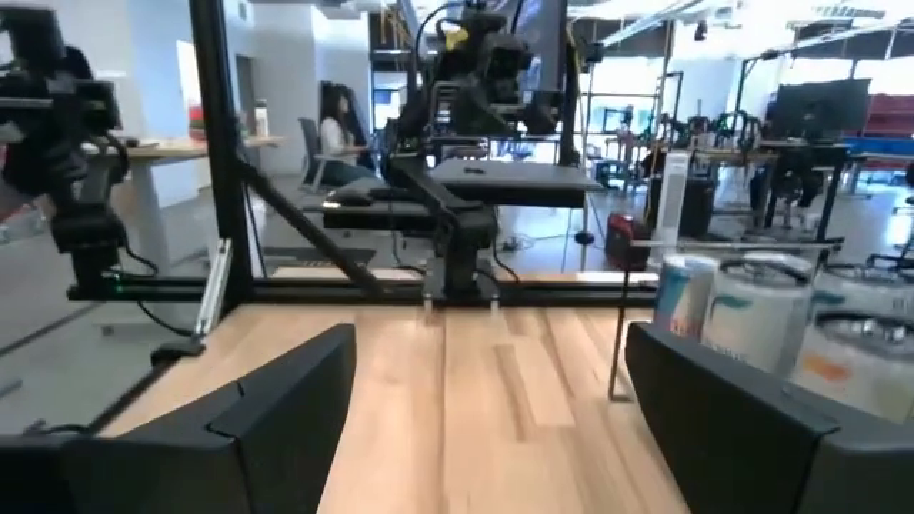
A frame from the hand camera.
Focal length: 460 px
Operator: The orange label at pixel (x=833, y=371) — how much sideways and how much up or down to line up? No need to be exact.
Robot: 7 inches to the right / 3 inches down
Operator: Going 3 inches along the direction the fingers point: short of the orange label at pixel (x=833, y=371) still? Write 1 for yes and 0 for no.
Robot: 1
